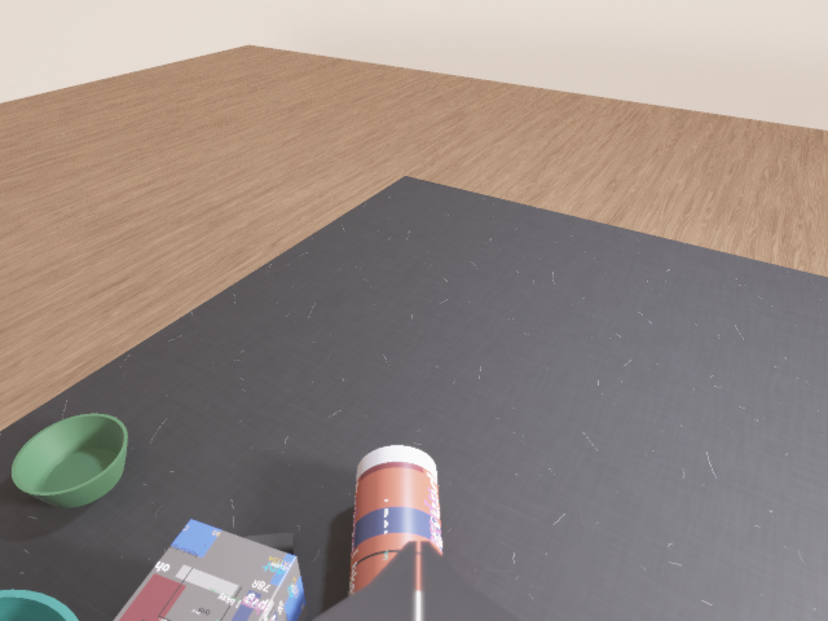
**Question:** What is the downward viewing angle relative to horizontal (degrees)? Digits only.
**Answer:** 36

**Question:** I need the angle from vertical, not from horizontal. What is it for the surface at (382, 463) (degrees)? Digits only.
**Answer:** 70

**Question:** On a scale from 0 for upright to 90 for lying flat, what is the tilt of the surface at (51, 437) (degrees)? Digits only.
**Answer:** 19

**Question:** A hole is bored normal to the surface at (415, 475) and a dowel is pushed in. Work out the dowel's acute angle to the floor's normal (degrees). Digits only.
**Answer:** 28

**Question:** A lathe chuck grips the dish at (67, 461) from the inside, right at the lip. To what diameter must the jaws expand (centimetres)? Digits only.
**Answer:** 7.9

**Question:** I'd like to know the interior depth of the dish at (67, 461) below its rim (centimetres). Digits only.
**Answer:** 3.0

